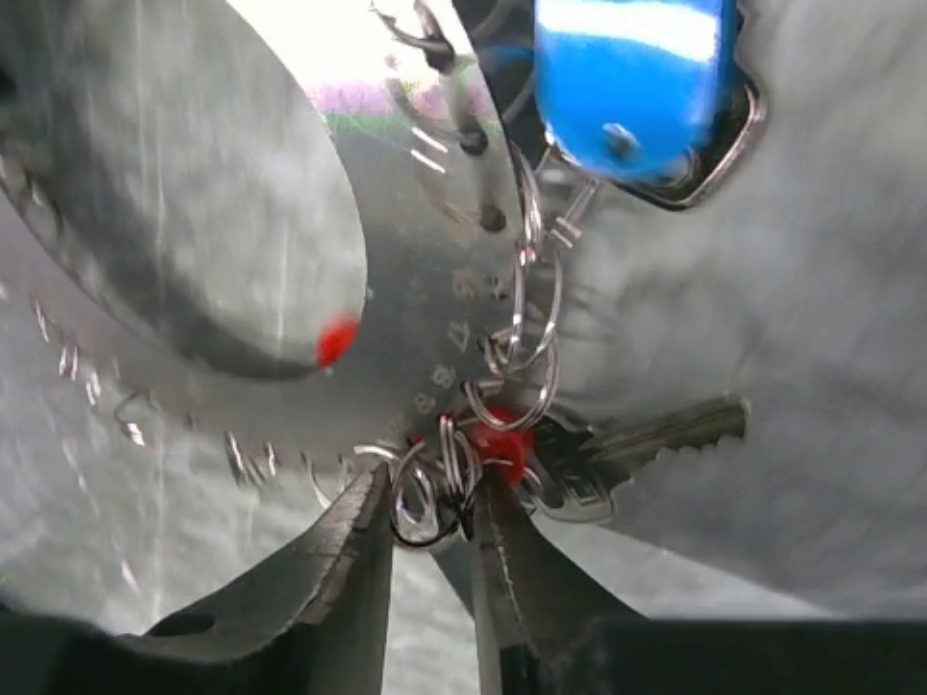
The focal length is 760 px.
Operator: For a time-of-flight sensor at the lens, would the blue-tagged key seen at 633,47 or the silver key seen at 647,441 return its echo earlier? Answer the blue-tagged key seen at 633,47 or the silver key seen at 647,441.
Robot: the blue-tagged key
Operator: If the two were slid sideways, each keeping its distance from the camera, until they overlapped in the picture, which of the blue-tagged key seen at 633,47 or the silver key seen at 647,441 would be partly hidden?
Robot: the silver key
